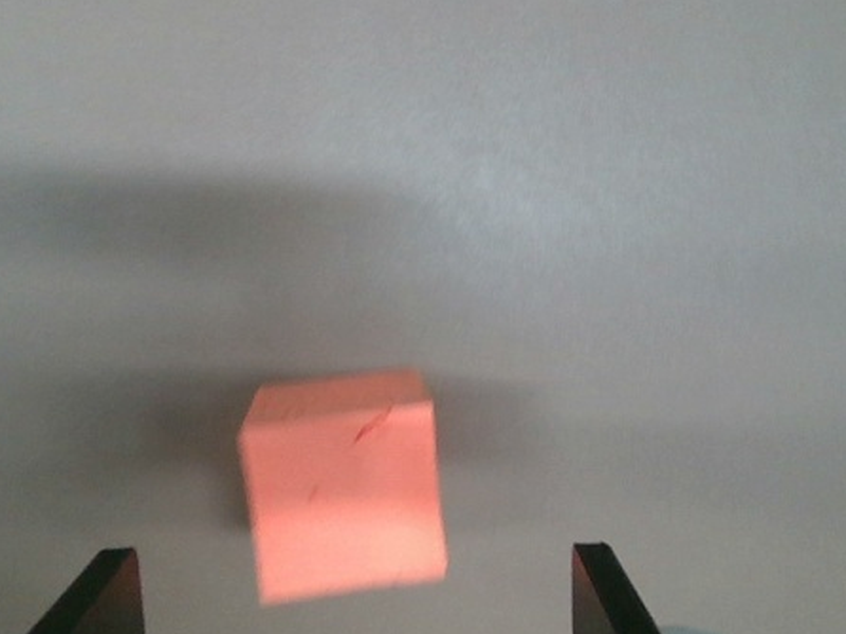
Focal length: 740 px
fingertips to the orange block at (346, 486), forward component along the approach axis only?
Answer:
Roughly 0.07 m
